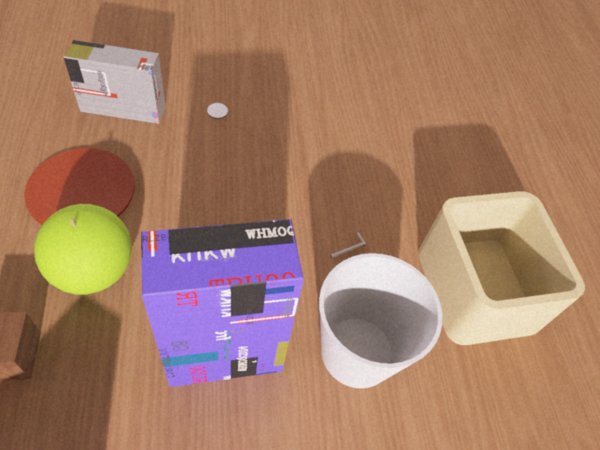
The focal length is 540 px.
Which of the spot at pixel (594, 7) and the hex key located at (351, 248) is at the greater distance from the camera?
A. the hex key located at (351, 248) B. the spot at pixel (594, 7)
B
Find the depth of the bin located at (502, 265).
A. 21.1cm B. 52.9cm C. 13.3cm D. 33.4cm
B
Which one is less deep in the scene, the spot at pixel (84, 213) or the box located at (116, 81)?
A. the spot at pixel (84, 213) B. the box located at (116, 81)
A
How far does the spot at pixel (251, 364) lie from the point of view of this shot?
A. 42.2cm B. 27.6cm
A
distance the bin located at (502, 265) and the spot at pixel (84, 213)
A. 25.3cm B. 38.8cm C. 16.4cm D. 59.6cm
B
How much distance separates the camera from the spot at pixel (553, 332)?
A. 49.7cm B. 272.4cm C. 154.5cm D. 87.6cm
A
